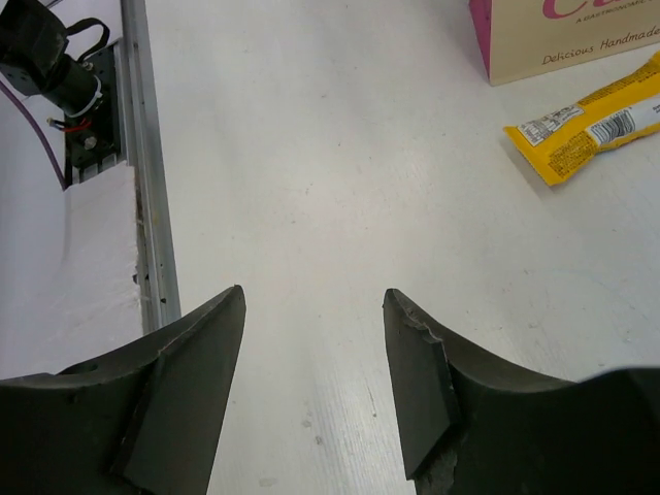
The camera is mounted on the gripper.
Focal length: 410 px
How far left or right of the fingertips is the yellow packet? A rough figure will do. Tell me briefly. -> Roughly 216 millimeters right.
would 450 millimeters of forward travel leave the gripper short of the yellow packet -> no
